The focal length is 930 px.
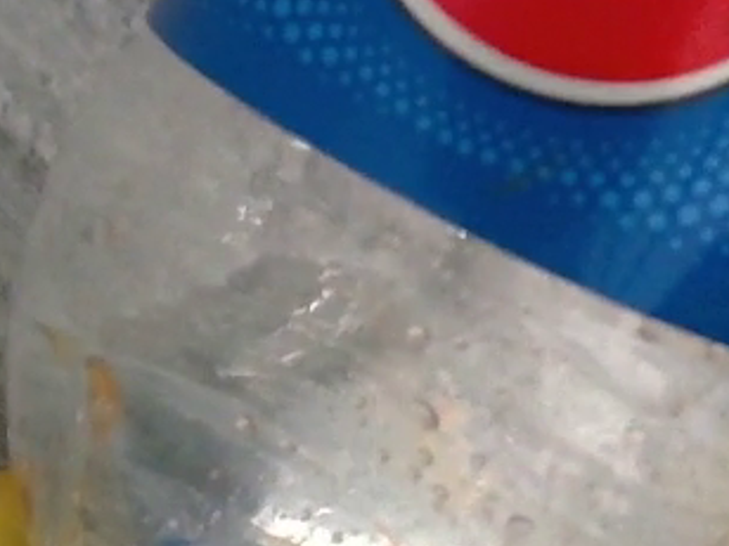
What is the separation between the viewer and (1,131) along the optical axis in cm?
9.1

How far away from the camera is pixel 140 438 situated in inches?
2.76

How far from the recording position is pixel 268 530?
2.74 inches

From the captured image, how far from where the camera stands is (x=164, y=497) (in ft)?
0.233
